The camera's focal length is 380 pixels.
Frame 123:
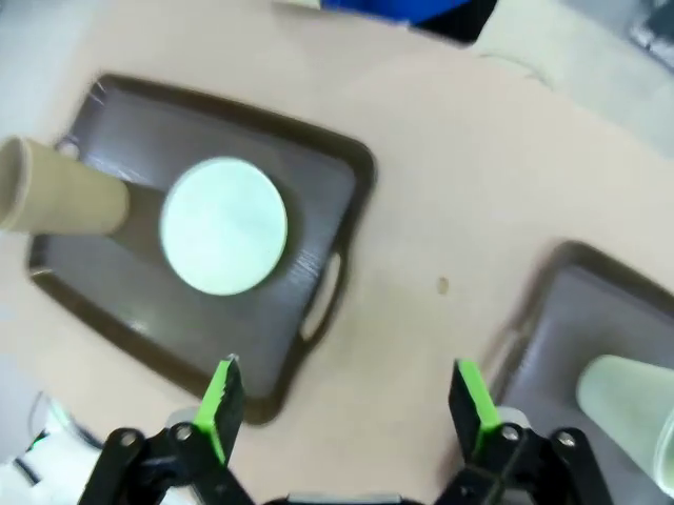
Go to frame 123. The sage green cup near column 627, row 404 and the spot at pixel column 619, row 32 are 67.4 in apart.
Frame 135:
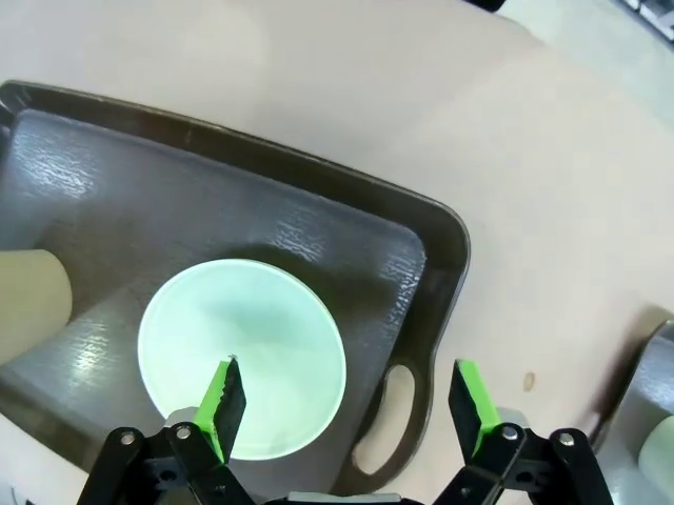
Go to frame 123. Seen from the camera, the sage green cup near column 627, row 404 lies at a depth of 8.9 in.
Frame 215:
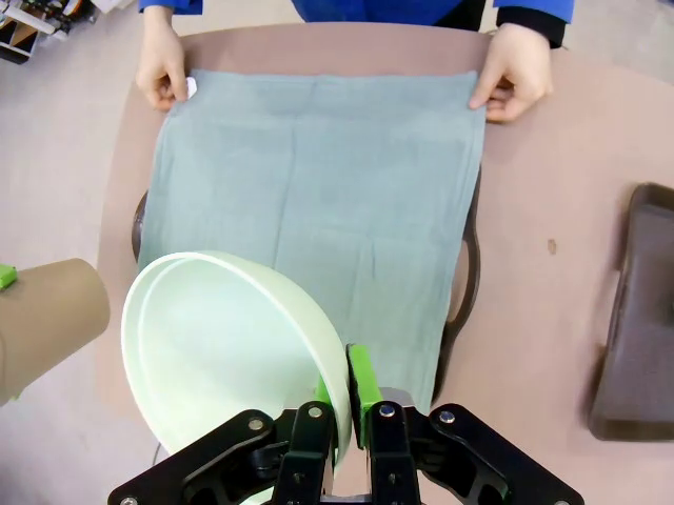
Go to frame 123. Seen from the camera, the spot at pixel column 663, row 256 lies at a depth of 12.4 in.
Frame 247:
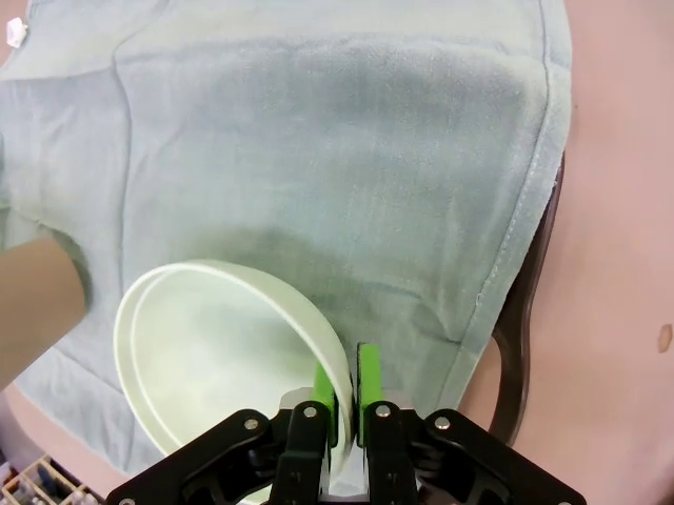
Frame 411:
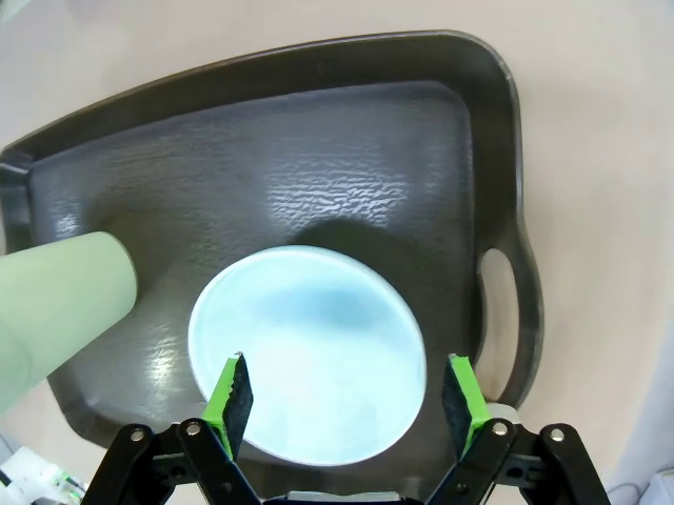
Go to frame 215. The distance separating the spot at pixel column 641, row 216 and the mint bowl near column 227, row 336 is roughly 16.9 in.
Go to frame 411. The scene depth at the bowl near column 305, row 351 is 6.5 in.
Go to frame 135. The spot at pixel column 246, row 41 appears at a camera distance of 8.8 in.
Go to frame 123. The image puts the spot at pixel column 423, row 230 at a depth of 13.8 in.
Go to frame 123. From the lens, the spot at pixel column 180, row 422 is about 3.9 in away.
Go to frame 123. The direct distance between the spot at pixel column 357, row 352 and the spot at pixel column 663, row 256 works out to 13.9 in.
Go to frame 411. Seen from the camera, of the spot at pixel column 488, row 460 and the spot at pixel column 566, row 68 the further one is the spot at pixel column 566, row 68.
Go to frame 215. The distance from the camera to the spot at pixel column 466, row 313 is 13.9 in.
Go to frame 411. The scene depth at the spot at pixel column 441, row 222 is 7.4 in.
